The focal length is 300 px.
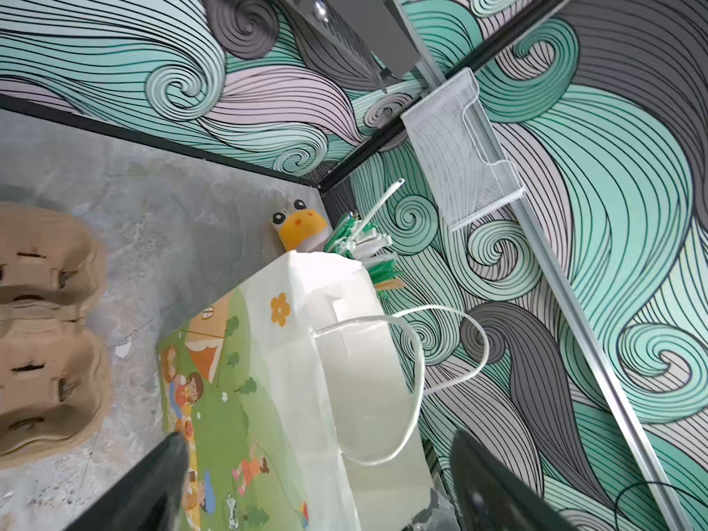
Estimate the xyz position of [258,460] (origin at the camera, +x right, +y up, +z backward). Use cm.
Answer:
(-8.2, -15.5, -24.0)

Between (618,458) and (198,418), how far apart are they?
767 mm

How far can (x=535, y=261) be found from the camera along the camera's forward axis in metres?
0.678

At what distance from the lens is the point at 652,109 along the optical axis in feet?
1.924

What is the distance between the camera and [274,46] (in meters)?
0.484

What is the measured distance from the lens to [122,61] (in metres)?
0.392

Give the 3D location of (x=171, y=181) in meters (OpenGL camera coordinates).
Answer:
(-0.314, 0.135, -0.479)

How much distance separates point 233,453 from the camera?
0.258m

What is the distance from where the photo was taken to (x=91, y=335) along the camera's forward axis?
262 millimetres

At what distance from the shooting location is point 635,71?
0.593 metres

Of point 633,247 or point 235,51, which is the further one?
point 633,247

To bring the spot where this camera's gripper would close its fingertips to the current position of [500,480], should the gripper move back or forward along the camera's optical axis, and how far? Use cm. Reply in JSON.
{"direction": "back", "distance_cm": 1.7}

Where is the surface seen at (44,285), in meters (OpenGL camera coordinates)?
(-0.326, -0.019, -0.275)

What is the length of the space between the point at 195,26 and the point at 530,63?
2.106ft

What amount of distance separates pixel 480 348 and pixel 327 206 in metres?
0.558

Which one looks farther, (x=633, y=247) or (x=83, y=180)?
(x=633, y=247)

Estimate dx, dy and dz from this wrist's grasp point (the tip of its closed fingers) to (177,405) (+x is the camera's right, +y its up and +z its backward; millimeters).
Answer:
(-190, -96, -222)

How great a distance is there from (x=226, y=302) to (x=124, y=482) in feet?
0.765

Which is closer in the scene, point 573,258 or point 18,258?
point 18,258

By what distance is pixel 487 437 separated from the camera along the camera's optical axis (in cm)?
73.6

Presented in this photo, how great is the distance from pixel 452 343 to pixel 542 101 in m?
0.522

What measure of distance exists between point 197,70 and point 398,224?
1.816 feet

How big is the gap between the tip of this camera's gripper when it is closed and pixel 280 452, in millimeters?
166

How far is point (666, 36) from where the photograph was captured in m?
0.576

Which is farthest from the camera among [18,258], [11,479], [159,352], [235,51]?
[235,51]

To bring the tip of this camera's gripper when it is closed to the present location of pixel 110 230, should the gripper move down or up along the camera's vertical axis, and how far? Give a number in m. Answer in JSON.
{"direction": "up", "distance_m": 0.098}

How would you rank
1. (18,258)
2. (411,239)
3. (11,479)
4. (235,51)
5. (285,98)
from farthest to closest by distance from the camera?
(411,239), (285,98), (235,51), (18,258), (11,479)
